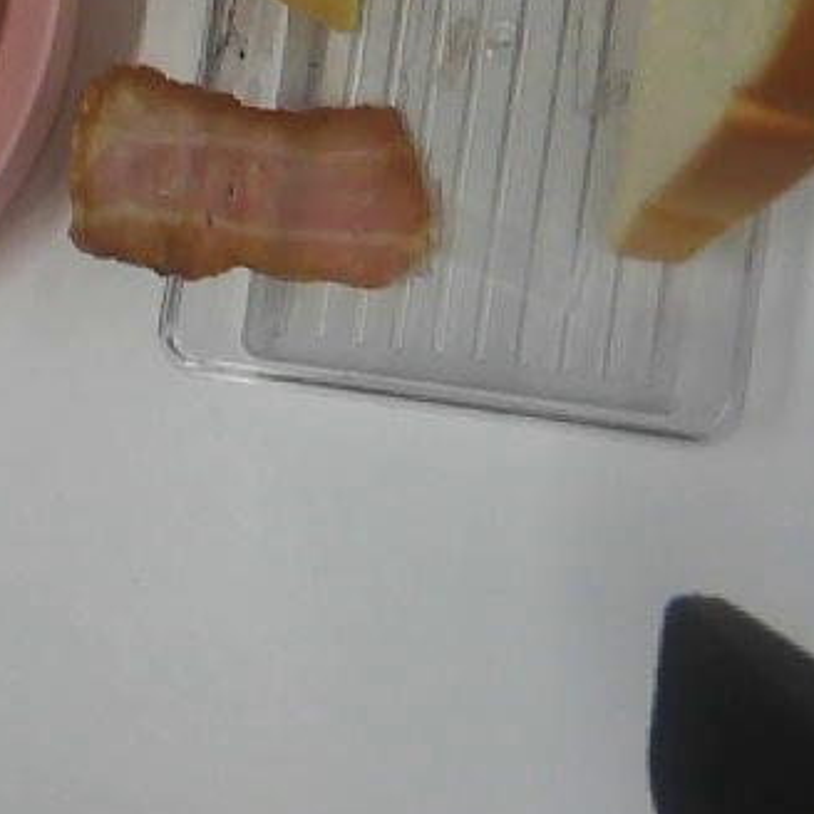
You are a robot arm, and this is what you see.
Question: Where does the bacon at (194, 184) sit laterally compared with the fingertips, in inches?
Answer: left 0.3

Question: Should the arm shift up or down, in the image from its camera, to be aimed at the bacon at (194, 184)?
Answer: up

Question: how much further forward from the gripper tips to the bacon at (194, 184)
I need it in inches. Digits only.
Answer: 7.1

